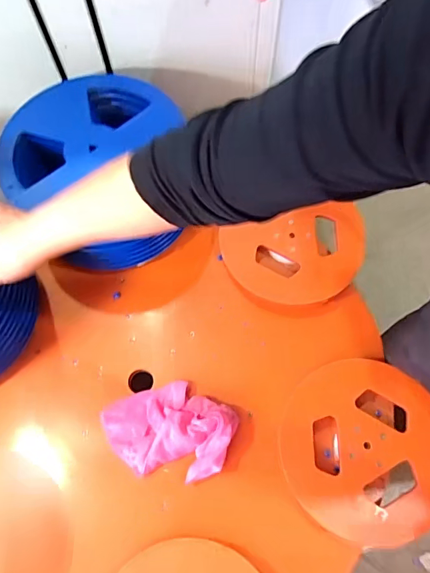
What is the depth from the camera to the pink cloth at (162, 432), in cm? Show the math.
Edges: (100, 421), (239, 421)
Real size across the line of sight ≈ 23.1 cm
Size in the image = 239 - 100 = 139 px
Focal length ≈ 440 px
Distance from the camera = focal length × real size / size in the image = 440 × 23.1 / 139 = 73.1 cm
